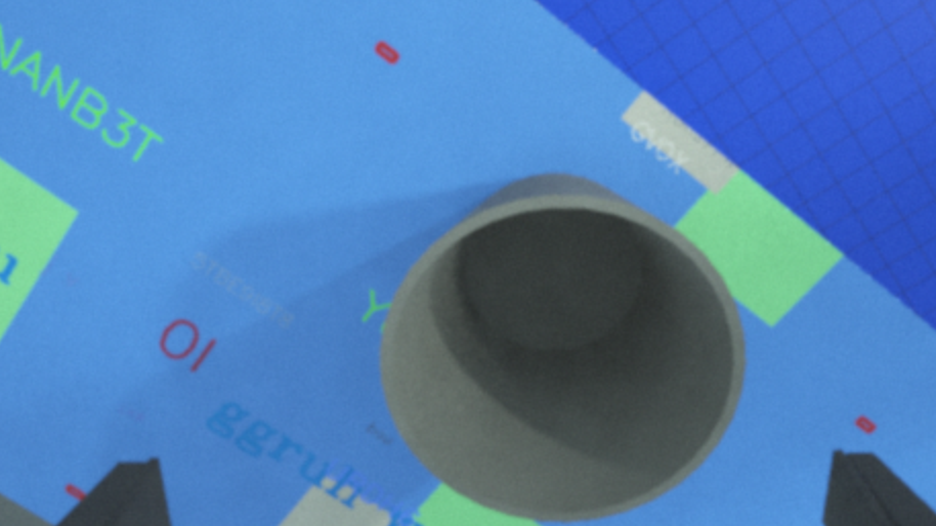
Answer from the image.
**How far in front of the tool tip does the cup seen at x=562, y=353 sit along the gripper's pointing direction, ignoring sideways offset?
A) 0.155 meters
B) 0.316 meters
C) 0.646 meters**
A

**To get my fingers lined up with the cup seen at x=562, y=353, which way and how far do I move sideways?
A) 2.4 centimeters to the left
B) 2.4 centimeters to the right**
B

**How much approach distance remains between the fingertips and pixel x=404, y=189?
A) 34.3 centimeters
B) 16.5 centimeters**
B

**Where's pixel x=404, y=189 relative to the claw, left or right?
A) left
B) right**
A

